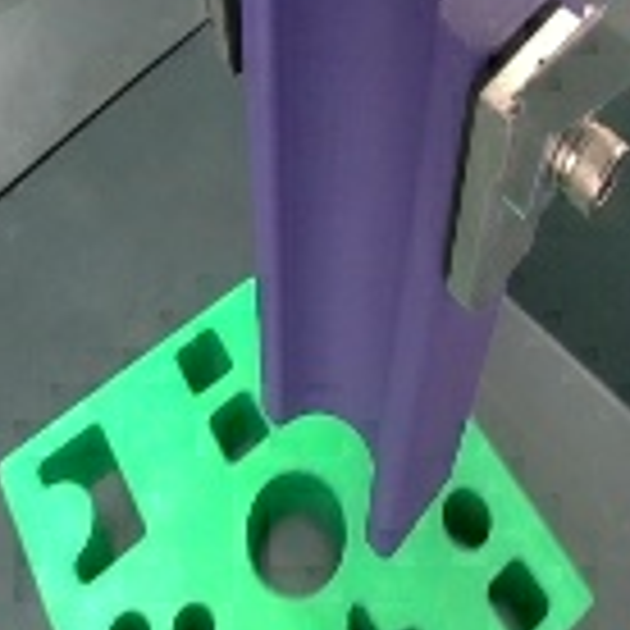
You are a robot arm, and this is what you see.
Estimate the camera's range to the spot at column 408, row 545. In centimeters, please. 37.6 cm
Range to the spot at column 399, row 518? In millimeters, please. 219 mm
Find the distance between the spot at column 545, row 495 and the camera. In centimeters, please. 44.0 cm
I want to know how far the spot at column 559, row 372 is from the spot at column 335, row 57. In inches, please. 14.1 in
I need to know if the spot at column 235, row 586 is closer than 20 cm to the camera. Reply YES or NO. NO
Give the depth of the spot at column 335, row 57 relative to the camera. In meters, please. 0.163 m
